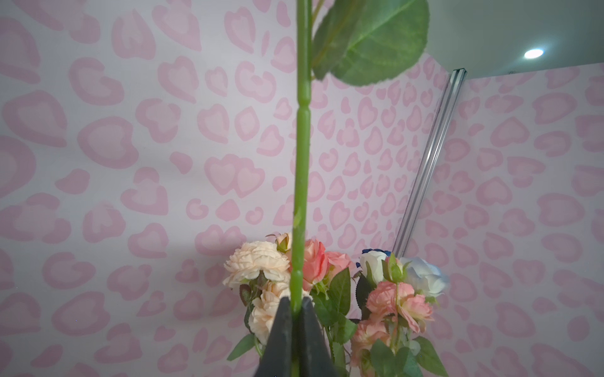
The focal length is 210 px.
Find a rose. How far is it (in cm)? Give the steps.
Position in the image: (259, 257)
Endpoints: (253, 242), (256, 277)
Size in the image = √((256 − 253)² + (277 − 242)²) = 35 px
True size ≈ 4.1 cm
Distance = focal length × true size ÷ size in the image = 210 × 4.1 ÷ 35 = 24.6 cm
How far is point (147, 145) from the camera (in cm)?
34.0
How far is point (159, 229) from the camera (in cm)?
37.3
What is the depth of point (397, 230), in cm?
72.8
